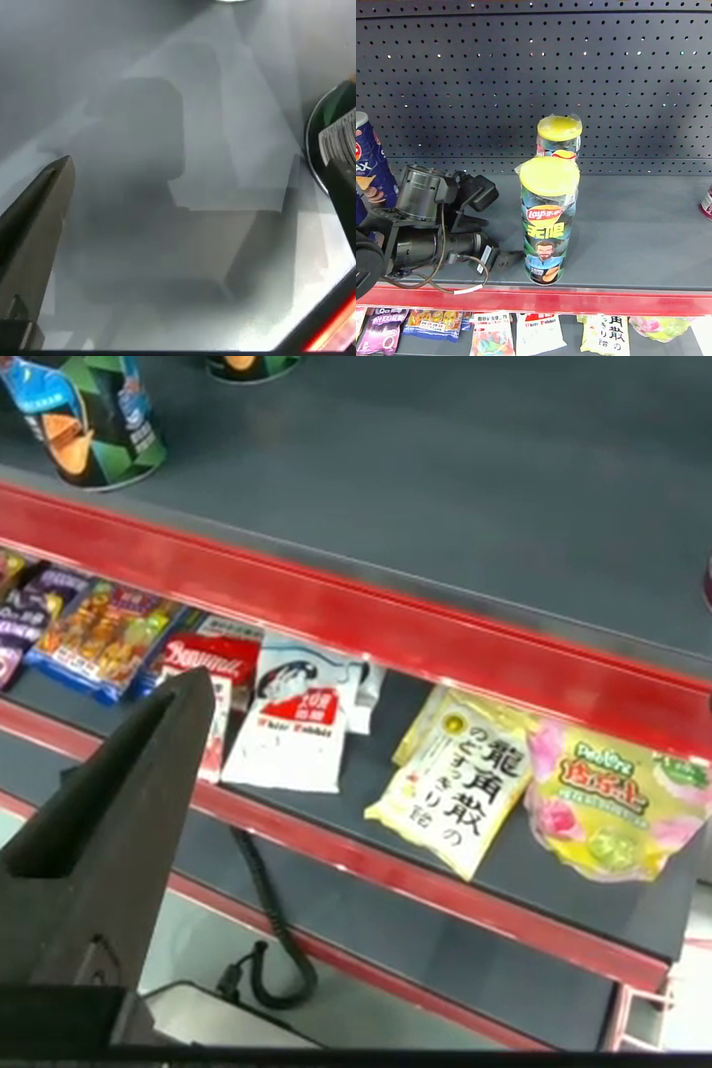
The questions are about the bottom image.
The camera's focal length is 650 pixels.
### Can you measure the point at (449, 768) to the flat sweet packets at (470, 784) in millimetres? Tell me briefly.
Straight line: 27 millimetres.

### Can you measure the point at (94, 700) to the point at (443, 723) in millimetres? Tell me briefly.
Straight line: 440 millimetres.

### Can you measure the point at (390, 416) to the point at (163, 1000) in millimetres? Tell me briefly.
Straight line: 828 millimetres.

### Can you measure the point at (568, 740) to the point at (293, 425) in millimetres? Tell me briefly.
Straight line: 330 millimetres.

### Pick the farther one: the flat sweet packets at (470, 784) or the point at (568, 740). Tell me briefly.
Looks like the flat sweet packets at (470, 784).

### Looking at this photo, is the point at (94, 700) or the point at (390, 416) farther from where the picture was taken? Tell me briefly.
The point at (94, 700) lies farther out.

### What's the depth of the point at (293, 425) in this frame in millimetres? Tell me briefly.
397 millimetres from the camera.

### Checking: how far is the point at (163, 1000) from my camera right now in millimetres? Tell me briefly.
913 millimetres or so.

